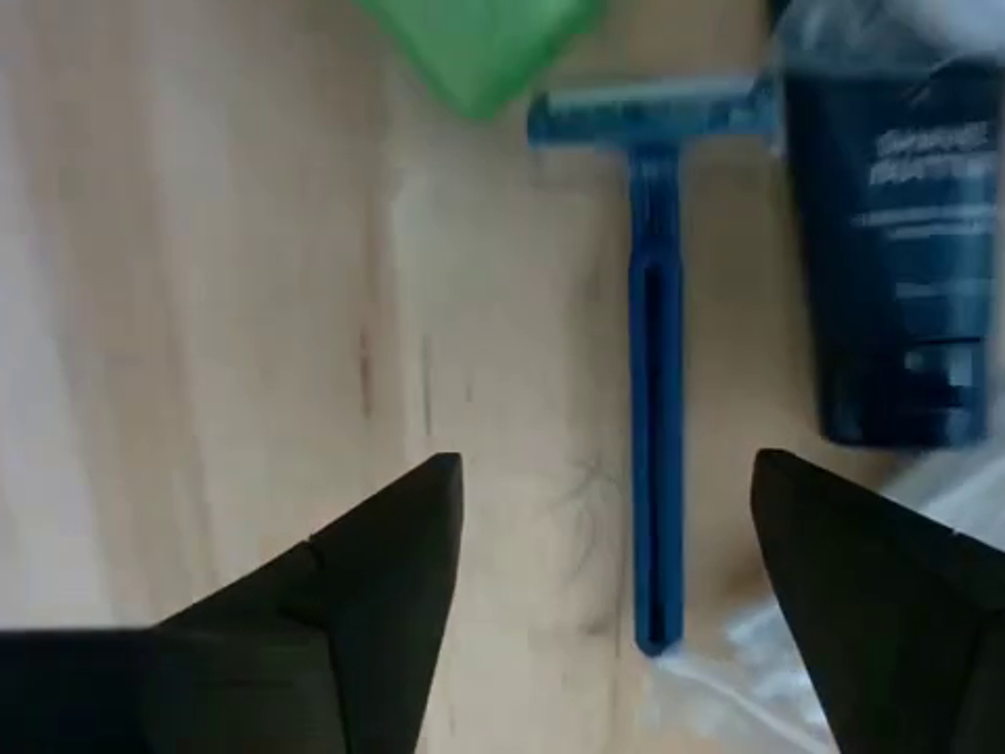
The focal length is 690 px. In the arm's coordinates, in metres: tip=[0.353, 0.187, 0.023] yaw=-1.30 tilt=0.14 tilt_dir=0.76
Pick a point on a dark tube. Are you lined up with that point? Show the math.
Dark tube: at (905, 250)
Where the gripper would land: (620, 435)
Gap right in the image ≈ 0.048 m
Gap up in the image ≈ 0.038 m
Image right, in the arm's axes = (cos(yaw), sin(yaw)) = (cos(-1.30), sin(-1.30)) = (0.267, -0.964)
Image up, in the arm's axes = (-sin(yaw), cos(yaw)) = (0.964, 0.267)
Move = gap right * image right + gap up * image up = 0.048 * (0.267, -0.964) + 0.038 * (0.964, 0.267) = (0.049, -0.036) m
Target = tip + move = (0.353, 0.187) + (0.049, -0.036) = (0.402, 0.151) m
Length of the move = sqrt(0.049^2 + (-0.036)^2) = 0.061 m
Lined up (within 0.02 m)? 0.061 >= 0.02, so no
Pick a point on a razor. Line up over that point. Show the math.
Razor: at (654, 359)
Where the gripper would land: (620, 435)
Gap right in the image ≈ 0.007 m
Gap up in the image ≈ 0.017 m
Image right, in the arm's axes = (cos(yaw), sin(yaw)) = (cos(-1.30), sin(-1.30)) = (0.267, -0.964)
Image up, in the arm's axes = (-sin(yaw), cos(yaw)) = (0.964, 0.267)
Move = gap right * image right + gap up * image up = 0.007 * (0.267, -0.964) + 0.017 * (0.964, 0.267) = (0.018, -0.002) m
Target = tip + move = (0.353, 0.187) + (0.018, -0.002) = (0.371, 0.185) m
Length of the move = sqrt(0.018^2 + (-0.002)^2) = 0.018 m
Lined up to begin with (within 0.02 m)? 0.018 < 0.02, so yes
